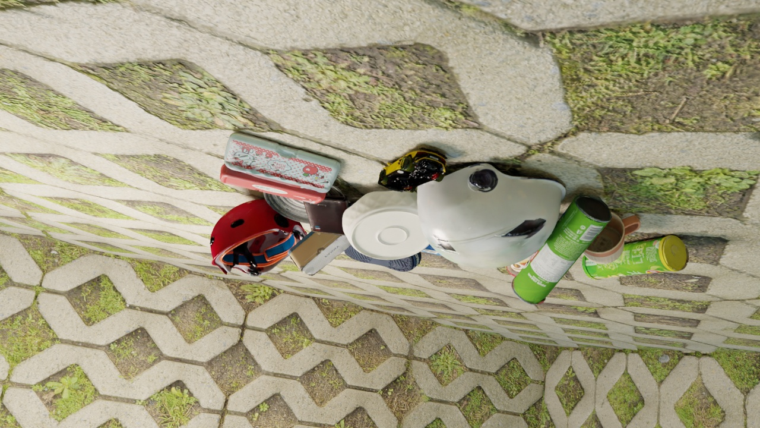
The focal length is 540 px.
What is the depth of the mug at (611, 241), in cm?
102.2
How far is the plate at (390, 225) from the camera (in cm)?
112.3
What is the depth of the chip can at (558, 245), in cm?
98.3
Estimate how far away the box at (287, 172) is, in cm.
100.2
